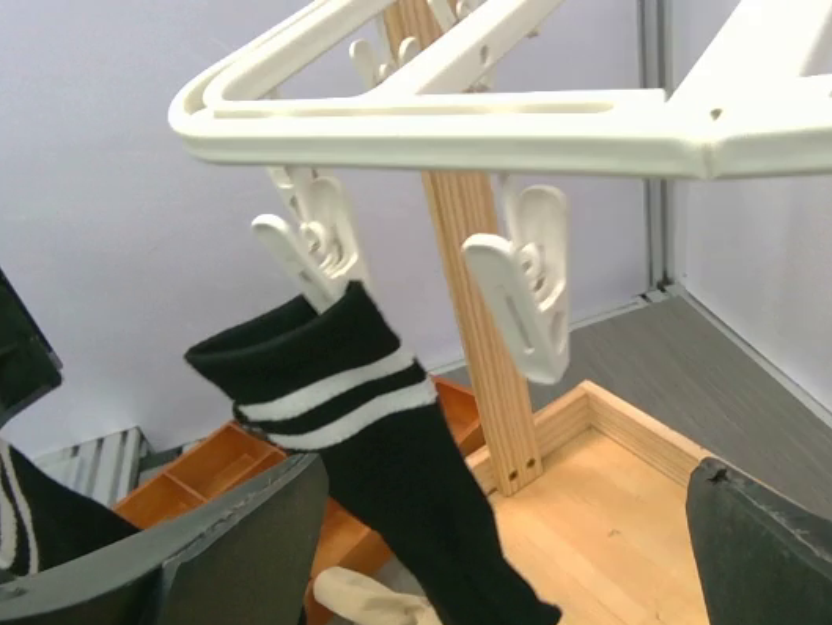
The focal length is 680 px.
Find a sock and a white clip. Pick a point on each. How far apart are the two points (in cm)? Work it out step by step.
Sock: at (320, 377), depth ≈ 23.2 cm
White clip: at (519, 266), depth ≈ 17.2 cm
Difference in the image plane ≈ 7.3 cm
Depth difference = 23.2 − 17.2 = 6.0 cm
Total distance = √(difference in the image plane² + depth difference²) = √(7.3² + 6.0²) = 9.4 cm
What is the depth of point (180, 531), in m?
0.098
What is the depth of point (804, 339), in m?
0.714
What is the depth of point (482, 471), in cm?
64.2
